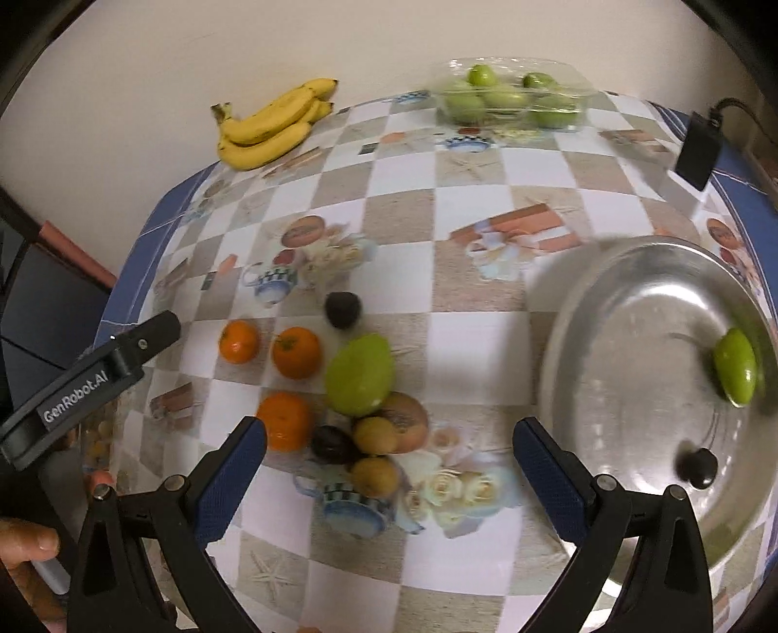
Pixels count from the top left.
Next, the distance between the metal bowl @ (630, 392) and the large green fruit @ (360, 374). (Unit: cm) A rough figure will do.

17 centimetres

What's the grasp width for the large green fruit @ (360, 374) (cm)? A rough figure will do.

4 centimetres

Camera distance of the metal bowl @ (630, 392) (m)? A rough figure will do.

0.14 metres

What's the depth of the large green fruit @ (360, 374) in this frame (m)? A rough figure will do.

0.16 metres

